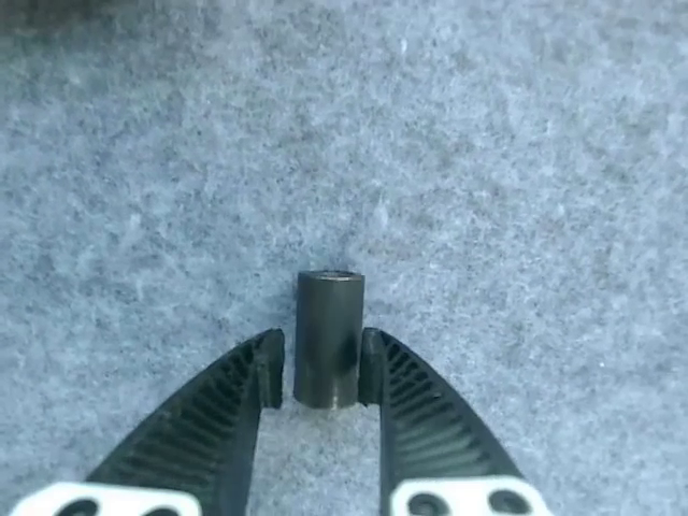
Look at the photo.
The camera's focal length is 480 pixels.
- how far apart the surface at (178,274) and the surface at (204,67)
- approx. 2.3 inches
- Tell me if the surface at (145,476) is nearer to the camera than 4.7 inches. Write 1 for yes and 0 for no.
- 1
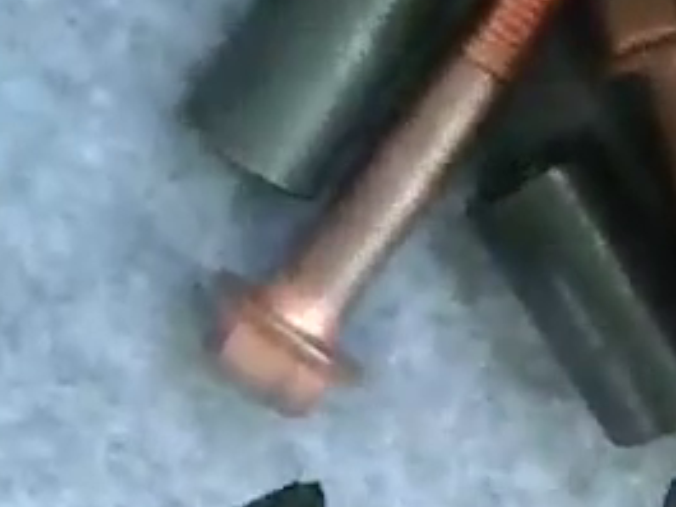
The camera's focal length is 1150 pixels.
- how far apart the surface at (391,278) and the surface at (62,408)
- approx. 1.6 inches
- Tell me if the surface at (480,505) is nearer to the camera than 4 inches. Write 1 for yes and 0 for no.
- 0
